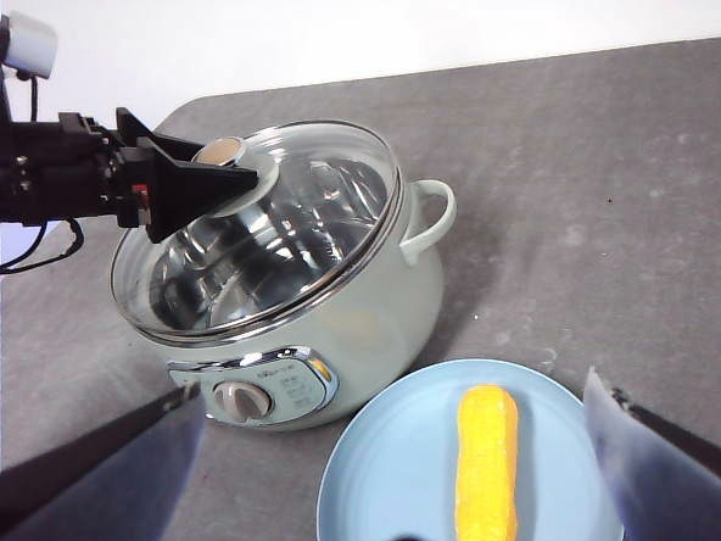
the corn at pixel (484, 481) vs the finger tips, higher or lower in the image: lower
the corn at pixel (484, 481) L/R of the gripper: right
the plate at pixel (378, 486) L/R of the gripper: left
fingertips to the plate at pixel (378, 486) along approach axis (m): 0.204
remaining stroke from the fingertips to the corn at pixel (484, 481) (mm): 161
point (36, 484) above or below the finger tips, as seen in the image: below
